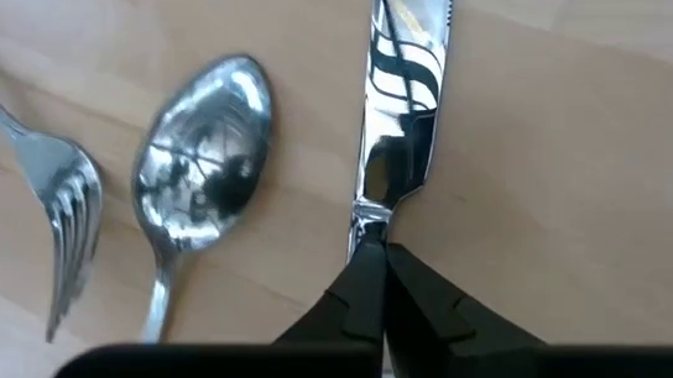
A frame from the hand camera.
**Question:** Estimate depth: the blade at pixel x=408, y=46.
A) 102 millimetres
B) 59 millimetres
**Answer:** A

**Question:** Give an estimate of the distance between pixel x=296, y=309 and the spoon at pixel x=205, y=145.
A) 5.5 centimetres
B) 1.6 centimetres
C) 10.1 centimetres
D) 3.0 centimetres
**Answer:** A

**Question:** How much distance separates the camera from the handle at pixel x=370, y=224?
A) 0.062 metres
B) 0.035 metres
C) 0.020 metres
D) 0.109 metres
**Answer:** D

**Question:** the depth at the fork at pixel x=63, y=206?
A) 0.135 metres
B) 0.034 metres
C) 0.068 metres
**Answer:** A

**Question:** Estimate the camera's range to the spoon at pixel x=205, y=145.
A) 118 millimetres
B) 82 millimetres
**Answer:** A

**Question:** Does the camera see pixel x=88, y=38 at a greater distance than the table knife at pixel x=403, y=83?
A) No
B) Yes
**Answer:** B

